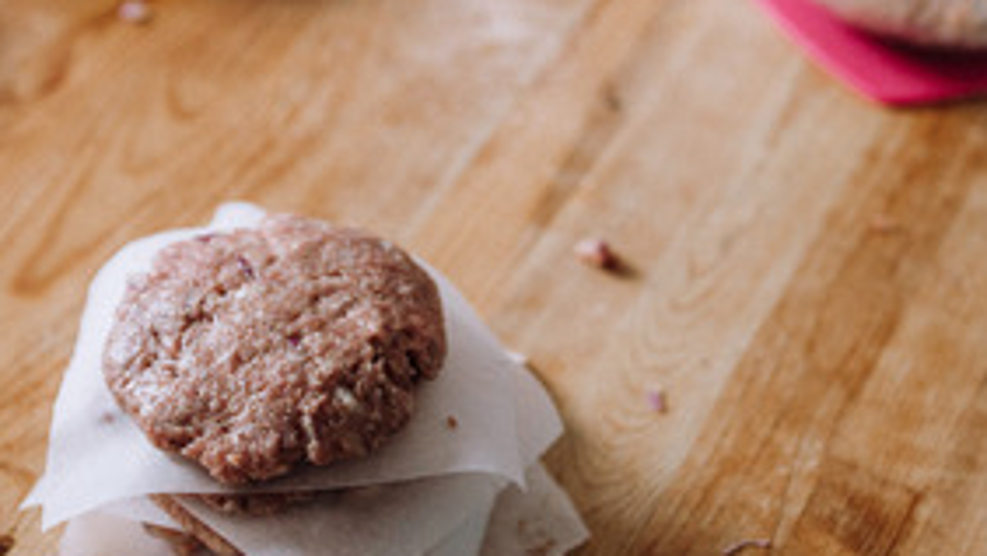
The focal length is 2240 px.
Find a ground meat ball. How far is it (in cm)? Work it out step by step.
Location: (274, 347)
Opposite edges: (106, 372), (442, 319)
Size in the image = sqrt((442 - 106)**2 + (372 - 319)**2) = 340 px
Physical size ~ 11.1 cm
Depth = focal length * physical size / size in the image = 2240 * 11.1 / 340 = 73.1 cm
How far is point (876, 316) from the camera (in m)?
0.83
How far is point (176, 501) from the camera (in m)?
0.72
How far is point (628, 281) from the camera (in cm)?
83.8
